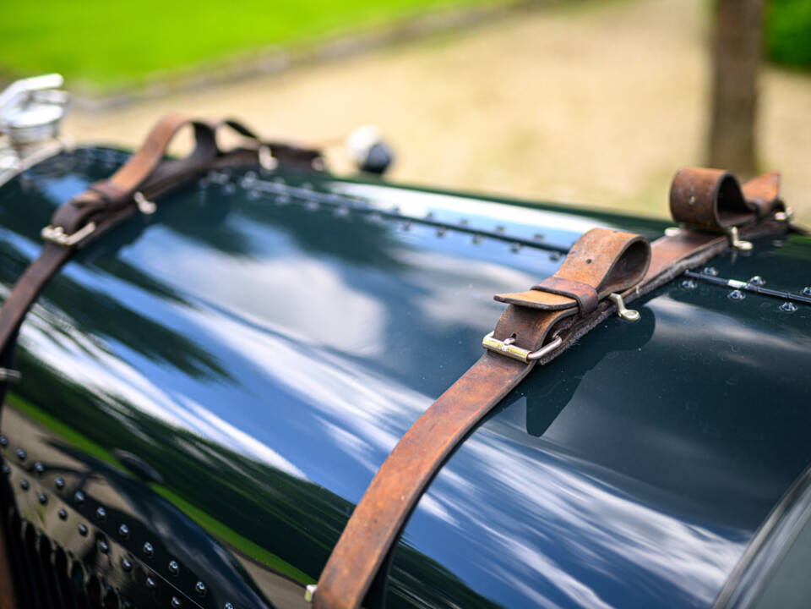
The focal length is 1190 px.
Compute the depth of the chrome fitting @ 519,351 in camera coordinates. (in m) Approx. 0.714 m
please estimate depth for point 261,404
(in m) Approx. 0.776 m
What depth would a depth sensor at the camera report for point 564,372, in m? Approx. 0.719 m
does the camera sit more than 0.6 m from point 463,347 Yes
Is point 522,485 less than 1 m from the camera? Yes
